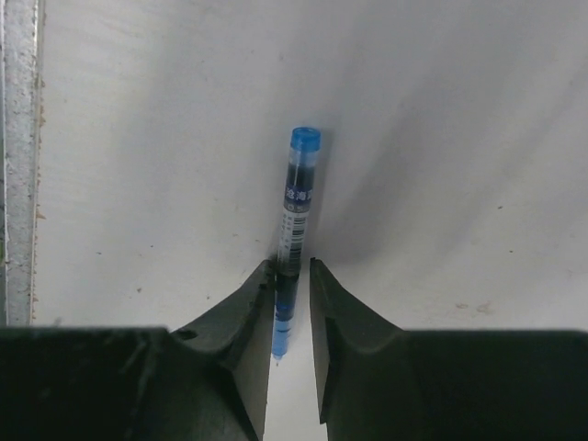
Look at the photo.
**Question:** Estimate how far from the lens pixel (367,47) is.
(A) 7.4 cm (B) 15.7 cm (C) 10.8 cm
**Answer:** C

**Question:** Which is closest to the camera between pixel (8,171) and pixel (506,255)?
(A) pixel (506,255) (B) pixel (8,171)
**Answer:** B

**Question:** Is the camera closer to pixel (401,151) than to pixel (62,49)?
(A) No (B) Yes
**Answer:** A

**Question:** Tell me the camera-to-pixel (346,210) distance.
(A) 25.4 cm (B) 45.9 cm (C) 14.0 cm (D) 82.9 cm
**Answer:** C

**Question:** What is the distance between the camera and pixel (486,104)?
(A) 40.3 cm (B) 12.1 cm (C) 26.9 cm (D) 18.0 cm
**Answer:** B

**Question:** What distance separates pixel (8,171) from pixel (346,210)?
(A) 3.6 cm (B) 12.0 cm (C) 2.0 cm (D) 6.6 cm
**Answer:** B

